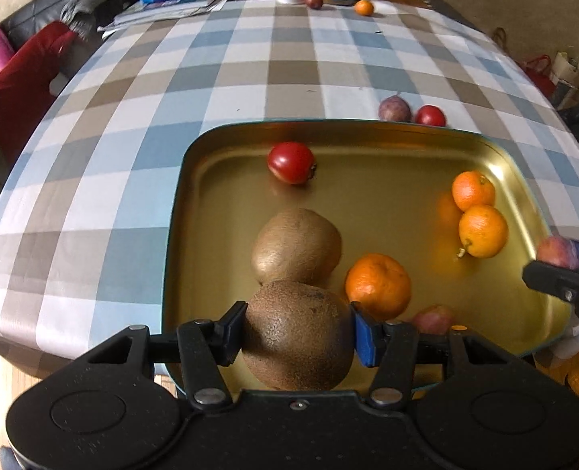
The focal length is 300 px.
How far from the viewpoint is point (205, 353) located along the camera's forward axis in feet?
0.261

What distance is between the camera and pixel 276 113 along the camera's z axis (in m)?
0.296

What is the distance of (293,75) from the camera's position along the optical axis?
33.5 centimetres

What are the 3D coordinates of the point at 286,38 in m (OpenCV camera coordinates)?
(-0.007, -0.304, 0.392)

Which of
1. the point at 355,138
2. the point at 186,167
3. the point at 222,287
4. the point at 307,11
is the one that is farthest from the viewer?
the point at 307,11

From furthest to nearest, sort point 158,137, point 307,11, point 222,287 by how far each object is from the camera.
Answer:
point 307,11 → point 158,137 → point 222,287

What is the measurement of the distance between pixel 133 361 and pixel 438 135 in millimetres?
292

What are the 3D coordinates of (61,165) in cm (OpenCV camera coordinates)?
(-26.7, -8.2, 26.8)

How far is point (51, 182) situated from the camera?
25.6cm

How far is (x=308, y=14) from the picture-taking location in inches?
17.88

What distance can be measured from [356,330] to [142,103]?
350 mm

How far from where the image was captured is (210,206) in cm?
23.5

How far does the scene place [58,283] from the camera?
7.93 inches

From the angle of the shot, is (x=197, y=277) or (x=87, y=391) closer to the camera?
(x=87, y=391)

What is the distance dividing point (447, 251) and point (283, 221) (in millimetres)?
139

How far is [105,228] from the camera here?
22.8cm

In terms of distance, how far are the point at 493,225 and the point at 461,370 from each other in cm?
16.9

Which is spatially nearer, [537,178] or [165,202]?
[165,202]

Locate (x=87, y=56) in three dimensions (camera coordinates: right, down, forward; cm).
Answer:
(-45.5, -39.8, 46.5)

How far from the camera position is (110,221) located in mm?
232

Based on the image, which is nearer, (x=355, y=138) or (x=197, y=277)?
(x=197, y=277)

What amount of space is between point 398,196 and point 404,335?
6.96 inches

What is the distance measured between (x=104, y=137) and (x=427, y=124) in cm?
35.5
